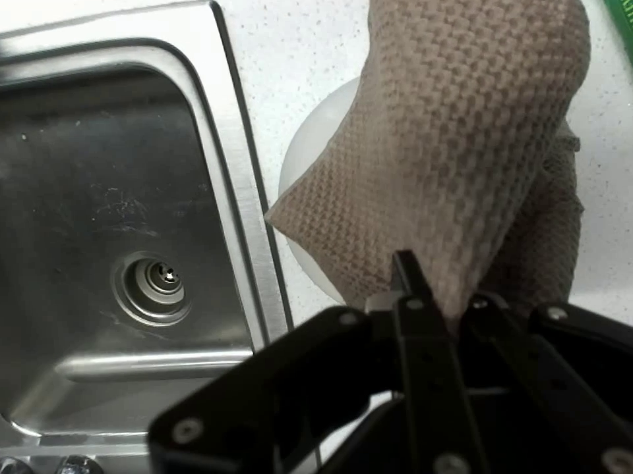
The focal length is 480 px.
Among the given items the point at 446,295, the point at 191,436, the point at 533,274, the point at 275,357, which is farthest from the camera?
the point at 533,274

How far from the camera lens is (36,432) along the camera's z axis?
0.652 metres

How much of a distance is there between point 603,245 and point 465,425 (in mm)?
408

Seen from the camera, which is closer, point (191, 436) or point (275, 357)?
point (191, 436)

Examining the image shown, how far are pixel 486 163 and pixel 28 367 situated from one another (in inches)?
29.05

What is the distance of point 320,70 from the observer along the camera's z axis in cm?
40.2

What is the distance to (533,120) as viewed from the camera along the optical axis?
0.138 metres

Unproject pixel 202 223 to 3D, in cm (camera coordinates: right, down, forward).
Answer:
(-13.4, -1.6, 57.4)

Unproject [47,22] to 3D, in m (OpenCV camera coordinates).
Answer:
(-0.231, -0.185, 0.424)

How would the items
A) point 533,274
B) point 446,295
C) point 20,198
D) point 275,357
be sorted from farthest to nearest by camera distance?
point 20,198
point 533,274
point 446,295
point 275,357

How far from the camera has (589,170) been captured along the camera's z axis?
1.295ft

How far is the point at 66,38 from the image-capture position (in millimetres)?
424

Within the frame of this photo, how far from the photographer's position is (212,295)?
0.624m

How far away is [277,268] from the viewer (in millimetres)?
478

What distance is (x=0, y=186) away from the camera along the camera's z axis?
60.6cm

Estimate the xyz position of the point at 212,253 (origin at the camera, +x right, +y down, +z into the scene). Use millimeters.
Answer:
(-126, 20, 592)

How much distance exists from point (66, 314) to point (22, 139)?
243 mm

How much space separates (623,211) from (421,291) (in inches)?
13.92

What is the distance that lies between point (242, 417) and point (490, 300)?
0.241 ft

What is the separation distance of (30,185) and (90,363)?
264 mm

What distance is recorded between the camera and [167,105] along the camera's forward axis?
48.1 cm

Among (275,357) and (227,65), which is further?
(227,65)
